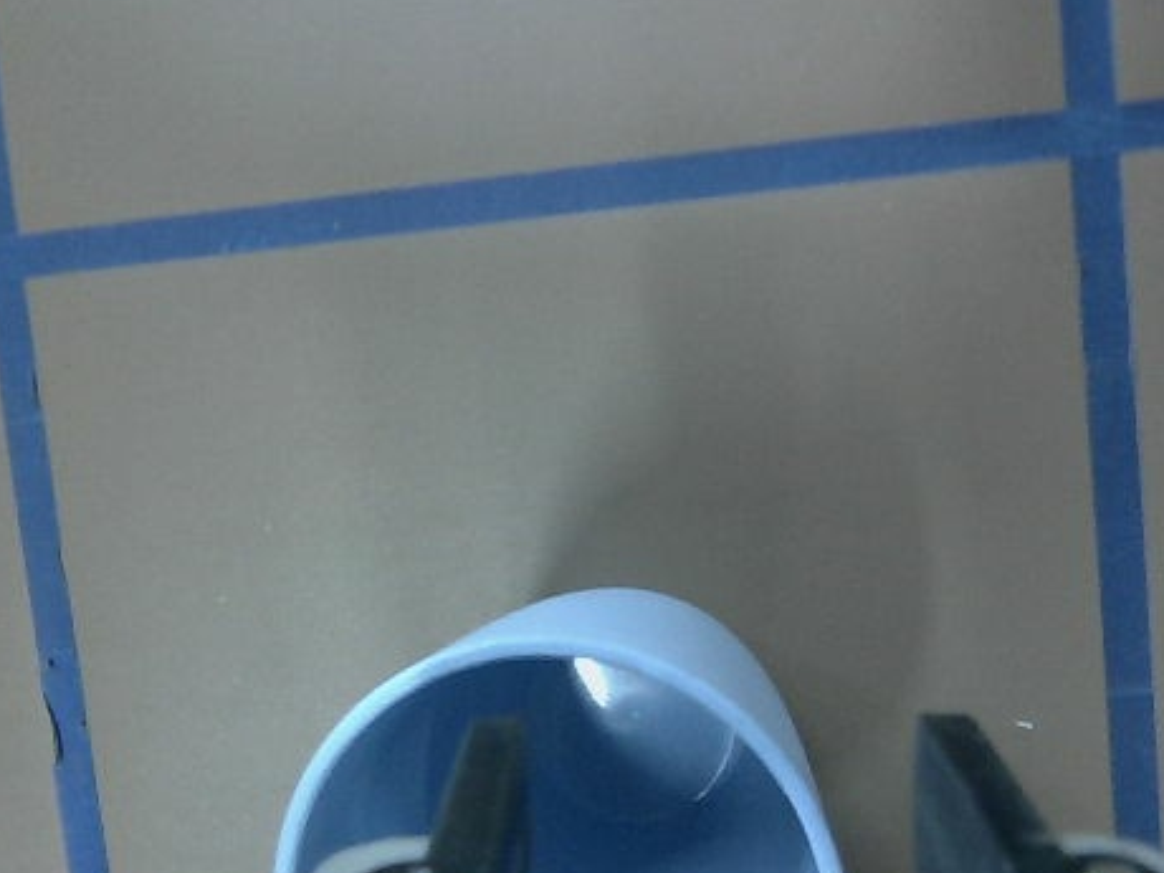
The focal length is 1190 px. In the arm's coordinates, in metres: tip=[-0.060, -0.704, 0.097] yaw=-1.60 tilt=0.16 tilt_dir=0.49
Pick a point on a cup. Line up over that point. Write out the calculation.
Cup: pixel (641, 661)
Where the gripper would land: (738, 662)
Gap right in the image: about -0.013 m
Gap up in the image: about 0.015 m
Image right, in the arm's axes = (cos(yaw), sin(yaw)) = (cos(-1.60), sin(-1.60)) = (-0.029, -1.000)
Image up, in the arm's axes = (-sin(yaw), cos(yaw)) = (1.000, -0.029)
Move = gap right * image right + gap up * image up = -0.013 * (-0.029, -1.000) + 0.015 * (1.000, -0.029) = (0.015, 0.013) m
Goal = tip + move = (-0.060, -0.704) + (0.015, 0.013) = (-0.045, -0.691) m
Distance to move = sqrt(0.015^2 + 0.013^2) = 0.01985 m
Lined up before the move (within 0.02 m)? 0.01985 < 0.02, so yes
